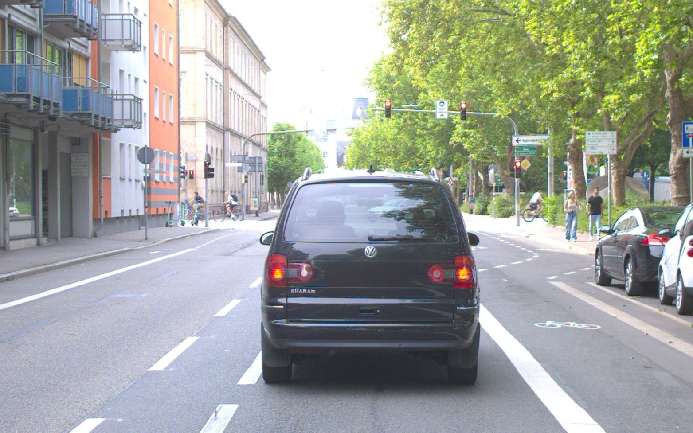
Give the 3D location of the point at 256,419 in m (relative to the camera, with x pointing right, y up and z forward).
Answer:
(-0.62, -1.40, 10.53)

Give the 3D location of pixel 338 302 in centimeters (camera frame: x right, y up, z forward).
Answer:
(-6, -64, 1133)

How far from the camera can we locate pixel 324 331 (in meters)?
11.3

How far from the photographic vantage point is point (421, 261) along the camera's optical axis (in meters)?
11.3

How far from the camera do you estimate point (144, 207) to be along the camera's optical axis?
59071 mm

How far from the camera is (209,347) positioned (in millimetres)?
15383

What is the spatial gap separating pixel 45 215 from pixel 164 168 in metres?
20.5

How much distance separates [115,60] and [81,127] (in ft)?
16.5

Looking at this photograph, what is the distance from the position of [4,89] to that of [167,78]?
2999cm

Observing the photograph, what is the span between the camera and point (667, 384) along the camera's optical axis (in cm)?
1286

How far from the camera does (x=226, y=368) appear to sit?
541 inches

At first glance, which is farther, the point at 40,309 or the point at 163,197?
the point at 163,197

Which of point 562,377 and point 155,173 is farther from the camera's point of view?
point 155,173

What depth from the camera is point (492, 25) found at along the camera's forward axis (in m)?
69.5

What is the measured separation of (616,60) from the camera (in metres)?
53.4

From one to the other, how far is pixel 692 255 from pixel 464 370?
9348mm

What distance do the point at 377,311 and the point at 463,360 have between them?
879mm

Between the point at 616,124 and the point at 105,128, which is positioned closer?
the point at 105,128

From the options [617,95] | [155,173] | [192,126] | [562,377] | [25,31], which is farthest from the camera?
[192,126]

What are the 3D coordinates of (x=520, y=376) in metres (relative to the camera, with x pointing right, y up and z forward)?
(1.50, -1.38, 13.12)

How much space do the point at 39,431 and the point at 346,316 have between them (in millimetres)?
2492

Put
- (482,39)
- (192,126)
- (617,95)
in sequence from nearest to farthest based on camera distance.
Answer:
1. (617,95)
2. (482,39)
3. (192,126)

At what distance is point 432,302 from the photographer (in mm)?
11328
